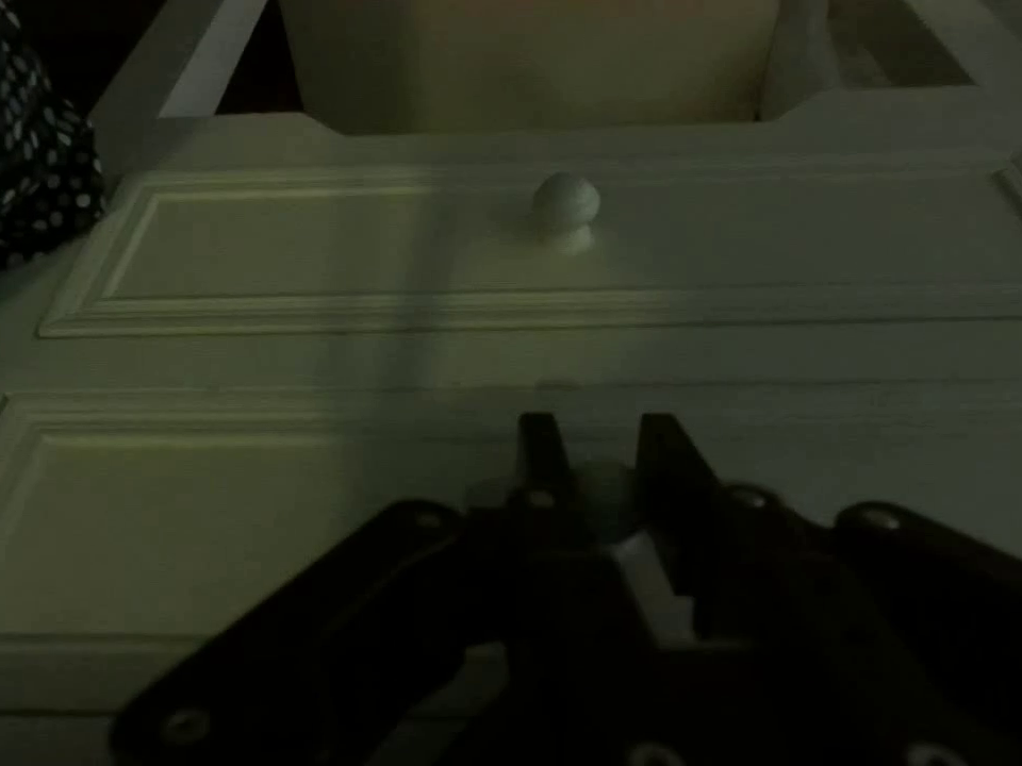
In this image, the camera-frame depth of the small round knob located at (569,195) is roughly 22 cm.
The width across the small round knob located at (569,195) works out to 2 cm.
